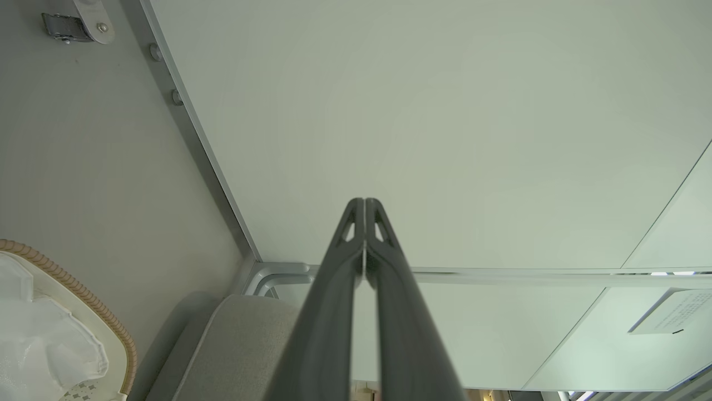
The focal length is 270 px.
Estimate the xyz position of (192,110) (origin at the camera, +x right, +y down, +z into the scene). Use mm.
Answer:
(-364, -178, 593)

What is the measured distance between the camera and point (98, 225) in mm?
460

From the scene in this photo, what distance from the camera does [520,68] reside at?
1.544 feet

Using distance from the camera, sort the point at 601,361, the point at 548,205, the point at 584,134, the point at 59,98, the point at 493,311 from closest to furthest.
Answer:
the point at 59,98, the point at 584,134, the point at 548,205, the point at 493,311, the point at 601,361

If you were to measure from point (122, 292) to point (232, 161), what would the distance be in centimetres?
34.6

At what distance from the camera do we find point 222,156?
660 millimetres

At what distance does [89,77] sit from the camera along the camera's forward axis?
44.3 centimetres

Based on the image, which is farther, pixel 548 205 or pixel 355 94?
pixel 548 205

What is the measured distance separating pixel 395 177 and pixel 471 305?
1.822 feet

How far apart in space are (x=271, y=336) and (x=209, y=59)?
579 millimetres

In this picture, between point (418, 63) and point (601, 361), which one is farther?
point (601, 361)

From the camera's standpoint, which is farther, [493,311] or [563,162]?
[493,311]

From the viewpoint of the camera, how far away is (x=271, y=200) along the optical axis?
0.73 meters

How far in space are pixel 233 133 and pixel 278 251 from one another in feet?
1.32

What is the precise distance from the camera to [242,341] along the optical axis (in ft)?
1.83

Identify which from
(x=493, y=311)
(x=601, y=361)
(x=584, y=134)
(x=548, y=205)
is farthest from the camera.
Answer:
(x=601, y=361)

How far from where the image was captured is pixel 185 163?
0.67m

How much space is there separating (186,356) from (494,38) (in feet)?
2.76

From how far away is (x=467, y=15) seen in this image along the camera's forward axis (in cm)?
43.7

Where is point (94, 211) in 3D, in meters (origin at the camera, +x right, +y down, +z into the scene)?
(-0.457, 0.036, 0.453)

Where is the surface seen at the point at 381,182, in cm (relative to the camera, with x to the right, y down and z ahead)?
(5.9, -2.0, 66.0)

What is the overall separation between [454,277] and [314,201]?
483mm

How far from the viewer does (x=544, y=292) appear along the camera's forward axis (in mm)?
807
